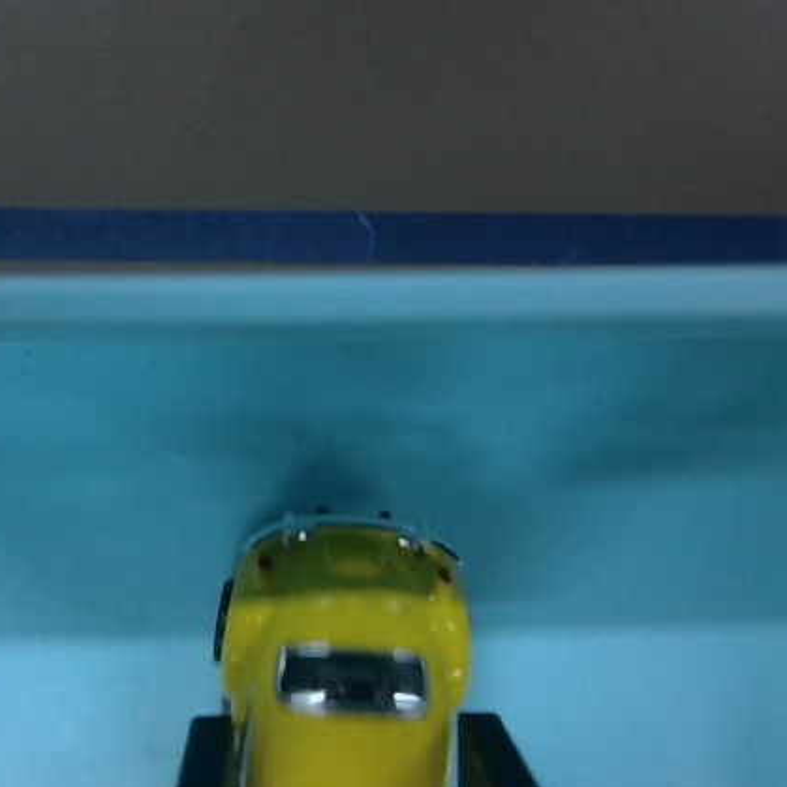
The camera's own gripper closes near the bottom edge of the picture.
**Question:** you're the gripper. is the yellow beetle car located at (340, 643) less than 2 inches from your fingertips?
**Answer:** yes

